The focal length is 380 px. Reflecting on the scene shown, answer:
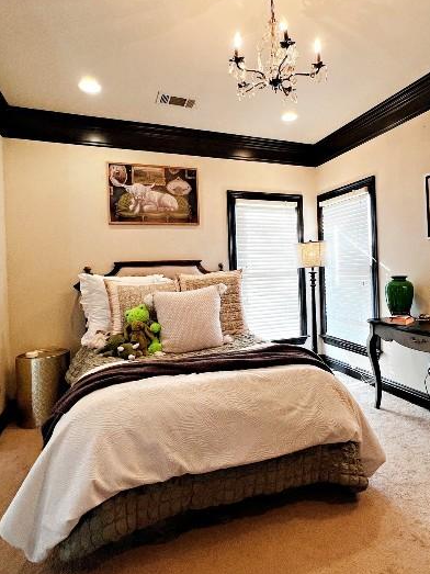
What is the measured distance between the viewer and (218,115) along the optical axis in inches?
149

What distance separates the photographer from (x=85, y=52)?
8.79 ft

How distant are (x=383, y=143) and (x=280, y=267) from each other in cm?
184

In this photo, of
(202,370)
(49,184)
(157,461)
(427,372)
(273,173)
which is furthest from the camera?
(273,173)

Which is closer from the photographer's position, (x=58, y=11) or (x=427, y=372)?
(x=58, y=11)

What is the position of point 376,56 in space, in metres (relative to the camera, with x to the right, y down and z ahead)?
(1.20, -1.72, 2.67)

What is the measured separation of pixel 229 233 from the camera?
14.6 feet

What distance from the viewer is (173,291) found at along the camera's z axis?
347 cm

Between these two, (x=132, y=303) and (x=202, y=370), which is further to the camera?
(x=132, y=303)

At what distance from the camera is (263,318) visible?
184 inches

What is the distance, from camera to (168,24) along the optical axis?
2346mm

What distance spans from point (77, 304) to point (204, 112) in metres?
2.28

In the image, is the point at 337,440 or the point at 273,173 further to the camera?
the point at 273,173

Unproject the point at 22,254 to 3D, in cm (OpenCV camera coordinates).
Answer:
(-181, -32, 377)

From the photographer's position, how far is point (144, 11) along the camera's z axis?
2226mm

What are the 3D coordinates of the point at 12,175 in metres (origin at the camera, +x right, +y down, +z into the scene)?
(-1.89, -1.07, 3.71)

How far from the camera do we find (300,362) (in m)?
2.17

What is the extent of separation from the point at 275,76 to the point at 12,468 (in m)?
3.01

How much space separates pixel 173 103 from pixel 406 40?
6.57 ft

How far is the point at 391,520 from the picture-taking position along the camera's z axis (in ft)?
6.20

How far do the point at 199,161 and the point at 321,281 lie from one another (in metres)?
2.12

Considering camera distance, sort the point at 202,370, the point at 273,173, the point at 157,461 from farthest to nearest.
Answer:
the point at 273,173 > the point at 202,370 > the point at 157,461

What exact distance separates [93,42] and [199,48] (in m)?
0.70
